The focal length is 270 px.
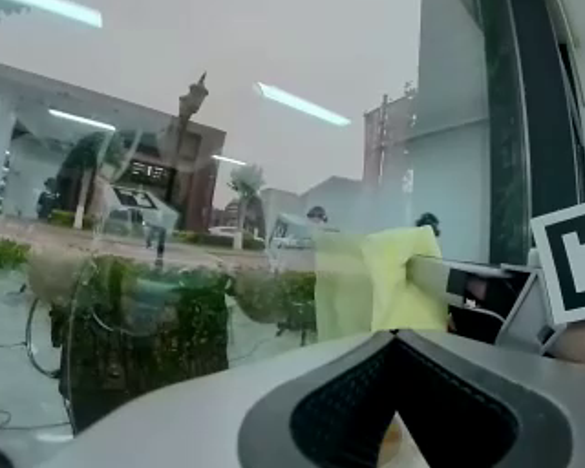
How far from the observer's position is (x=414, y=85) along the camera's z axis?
586mm

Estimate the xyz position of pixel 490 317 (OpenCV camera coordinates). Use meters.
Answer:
(0.133, 0.064, 0.157)

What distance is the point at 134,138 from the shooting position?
1.249 feet

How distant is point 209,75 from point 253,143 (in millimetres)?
129

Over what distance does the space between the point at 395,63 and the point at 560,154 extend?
486mm

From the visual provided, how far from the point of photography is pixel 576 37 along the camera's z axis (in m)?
0.80

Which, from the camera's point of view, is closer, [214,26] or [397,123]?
[214,26]

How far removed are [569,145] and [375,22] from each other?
0.58 meters

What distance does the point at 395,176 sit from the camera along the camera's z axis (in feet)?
1.88

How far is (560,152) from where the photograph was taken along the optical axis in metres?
0.44

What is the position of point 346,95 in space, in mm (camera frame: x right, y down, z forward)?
(98, -284, 521)

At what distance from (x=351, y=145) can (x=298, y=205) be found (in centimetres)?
17.1

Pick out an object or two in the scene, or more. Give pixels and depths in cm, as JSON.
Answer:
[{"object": "cloth", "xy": [381, 282], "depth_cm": 23.0}]

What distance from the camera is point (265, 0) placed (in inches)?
16.89

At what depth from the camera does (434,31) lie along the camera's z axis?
0.60m

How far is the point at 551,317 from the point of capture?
10.5 centimetres

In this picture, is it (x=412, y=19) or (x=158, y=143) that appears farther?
(x=412, y=19)

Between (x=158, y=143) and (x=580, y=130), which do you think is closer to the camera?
(x=158, y=143)
